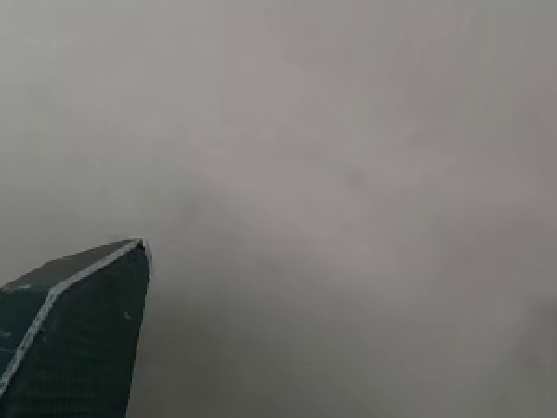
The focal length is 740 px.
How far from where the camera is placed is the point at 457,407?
9.8 centimetres

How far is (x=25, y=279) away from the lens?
80 mm

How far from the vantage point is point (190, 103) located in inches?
5.17

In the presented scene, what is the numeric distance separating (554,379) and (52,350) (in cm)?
6.8

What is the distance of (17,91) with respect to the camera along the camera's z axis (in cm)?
13.3

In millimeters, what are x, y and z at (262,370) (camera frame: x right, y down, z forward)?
(-2, 23, 102)

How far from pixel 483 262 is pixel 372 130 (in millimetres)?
31

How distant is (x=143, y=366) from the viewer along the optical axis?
0.103m

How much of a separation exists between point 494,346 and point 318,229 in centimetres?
3.2

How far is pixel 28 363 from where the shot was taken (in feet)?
0.219

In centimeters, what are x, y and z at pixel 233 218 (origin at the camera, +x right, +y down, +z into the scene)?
(-0.7, 0.2, 11.8)

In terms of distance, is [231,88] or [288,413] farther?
[231,88]

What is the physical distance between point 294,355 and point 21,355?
4.6cm

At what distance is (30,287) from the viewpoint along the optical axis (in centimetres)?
7.5

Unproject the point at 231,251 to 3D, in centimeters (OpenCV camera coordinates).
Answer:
(-0.7, 0.7, 11.4)

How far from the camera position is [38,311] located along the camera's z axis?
7.0 cm

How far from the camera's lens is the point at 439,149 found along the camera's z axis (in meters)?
0.123

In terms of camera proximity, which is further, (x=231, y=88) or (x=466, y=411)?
(x=231, y=88)

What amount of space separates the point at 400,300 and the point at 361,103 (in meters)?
0.039

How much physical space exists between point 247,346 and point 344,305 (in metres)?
0.015
